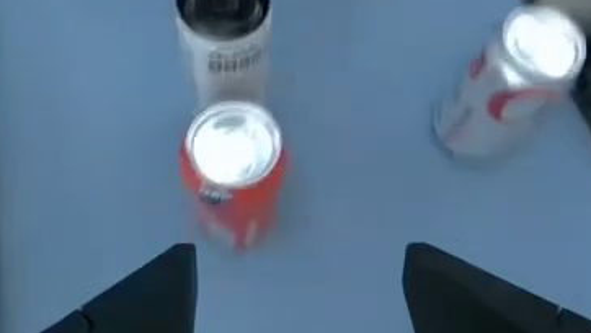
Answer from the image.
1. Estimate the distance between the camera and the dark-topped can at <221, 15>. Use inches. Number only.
11.6
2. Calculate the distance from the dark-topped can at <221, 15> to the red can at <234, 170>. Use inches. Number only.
3.4
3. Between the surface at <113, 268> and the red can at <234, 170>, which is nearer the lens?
red can at <234, 170>
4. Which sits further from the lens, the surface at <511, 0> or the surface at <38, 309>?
surface at <511, 0>
